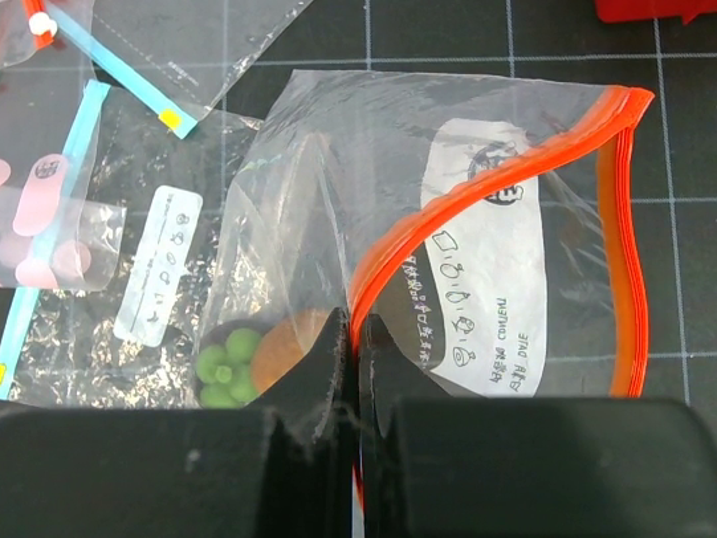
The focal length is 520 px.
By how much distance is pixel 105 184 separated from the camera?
0.361 m

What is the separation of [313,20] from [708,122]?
295mm

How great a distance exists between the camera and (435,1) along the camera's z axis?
0.375 metres

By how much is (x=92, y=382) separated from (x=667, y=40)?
473 millimetres

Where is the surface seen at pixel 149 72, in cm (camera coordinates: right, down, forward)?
(-14.9, -14.0, 36.9)

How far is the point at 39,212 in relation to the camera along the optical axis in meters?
0.330

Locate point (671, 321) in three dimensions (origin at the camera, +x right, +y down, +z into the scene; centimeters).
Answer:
(21.6, 3.6, 35.3)

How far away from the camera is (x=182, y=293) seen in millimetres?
356

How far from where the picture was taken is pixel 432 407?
36mm

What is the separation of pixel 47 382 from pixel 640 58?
1.554 feet

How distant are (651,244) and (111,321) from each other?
0.375 m

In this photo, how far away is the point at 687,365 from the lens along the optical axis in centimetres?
35.0

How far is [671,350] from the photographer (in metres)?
0.351

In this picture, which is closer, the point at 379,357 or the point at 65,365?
the point at 379,357

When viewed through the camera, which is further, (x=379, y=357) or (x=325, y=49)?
(x=325, y=49)

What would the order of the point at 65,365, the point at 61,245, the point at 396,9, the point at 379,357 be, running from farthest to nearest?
the point at 396,9, the point at 65,365, the point at 61,245, the point at 379,357

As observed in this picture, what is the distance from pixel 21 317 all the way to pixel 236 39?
0.243 meters

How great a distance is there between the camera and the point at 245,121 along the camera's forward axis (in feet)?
1.204

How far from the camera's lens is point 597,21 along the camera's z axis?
373 mm

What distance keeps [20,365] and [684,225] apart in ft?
1.530

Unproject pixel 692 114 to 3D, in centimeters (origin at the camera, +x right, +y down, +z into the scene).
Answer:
(24.1, -11.1, 36.6)

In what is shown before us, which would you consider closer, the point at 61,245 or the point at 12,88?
the point at 61,245

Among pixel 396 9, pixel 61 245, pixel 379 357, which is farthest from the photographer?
pixel 396 9
